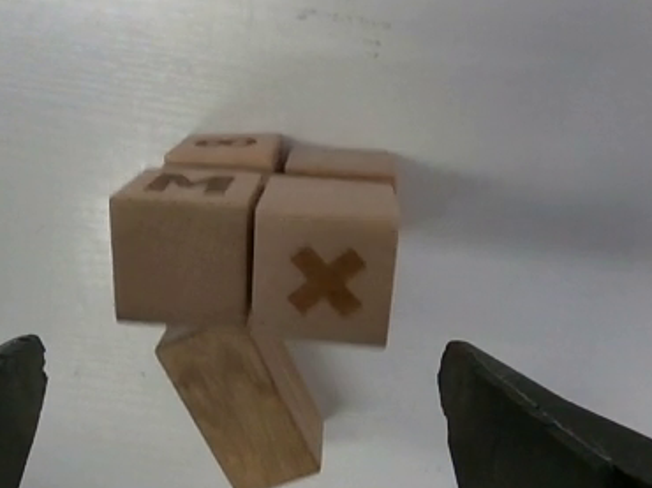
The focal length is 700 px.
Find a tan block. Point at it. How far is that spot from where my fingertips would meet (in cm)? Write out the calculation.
Where the fingertips would meet: pixel (239, 357), depth ≈ 14.9 cm
Tan block: pixel (237, 379), depth ≈ 21.1 cm
Ahead = object depth - fingertip depth = 21.1 - 14.9 = 6.2 cm
Right of the fingertips ≈ -0.3 cm
Down from the fingertips ≈ 1.4 cm
Distance = sqrt(ahead^2 + right^2 + down^2) = sqrt(6.2^2 + (-0.3)^2 + 1.4^2) = 6.4 cm
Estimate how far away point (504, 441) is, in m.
0.109
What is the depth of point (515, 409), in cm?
10.4
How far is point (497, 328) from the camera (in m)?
0.227
